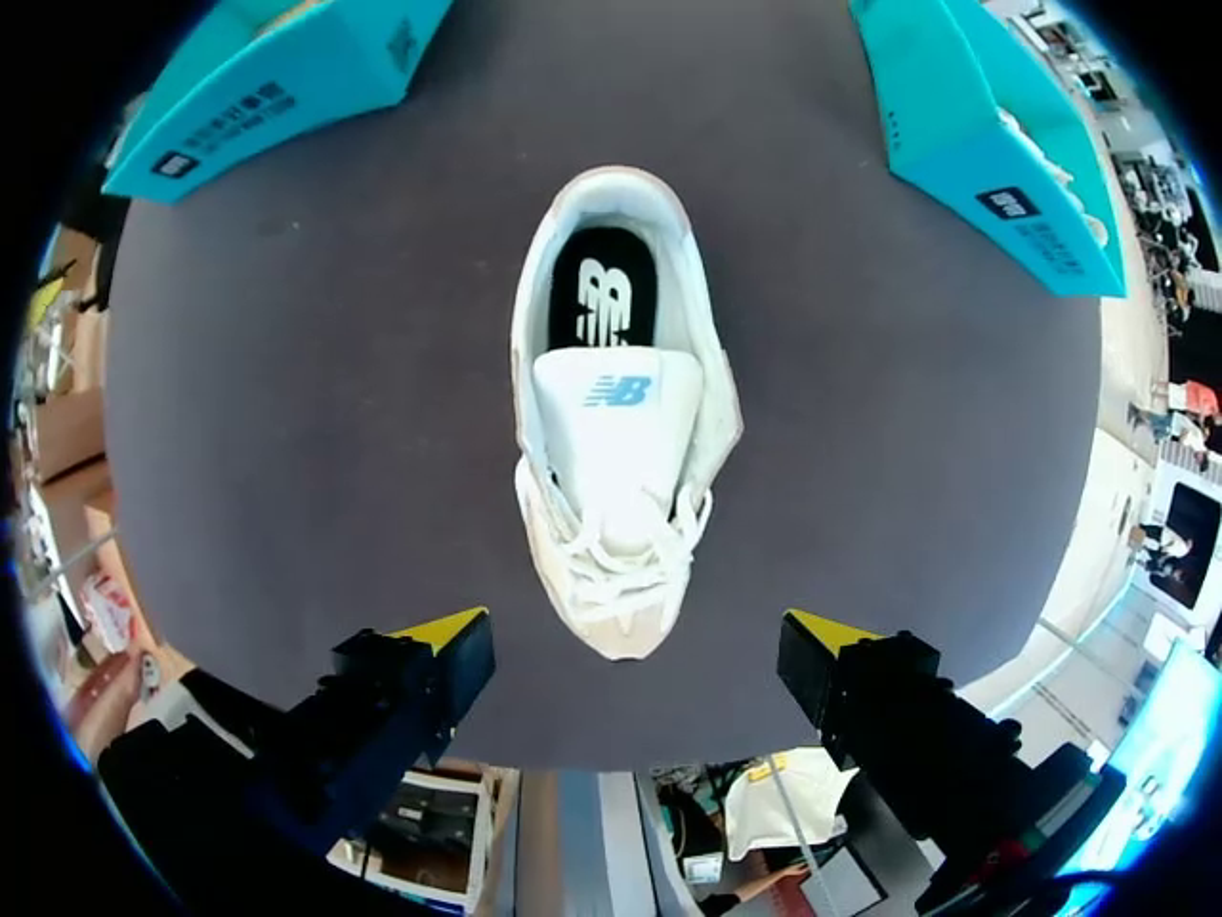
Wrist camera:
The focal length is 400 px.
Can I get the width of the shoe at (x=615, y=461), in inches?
3.6 in.

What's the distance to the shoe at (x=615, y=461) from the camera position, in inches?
6.9 in.

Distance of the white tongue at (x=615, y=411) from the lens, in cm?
16.5 cm.

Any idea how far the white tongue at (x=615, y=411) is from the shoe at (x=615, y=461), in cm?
2.3 cm.

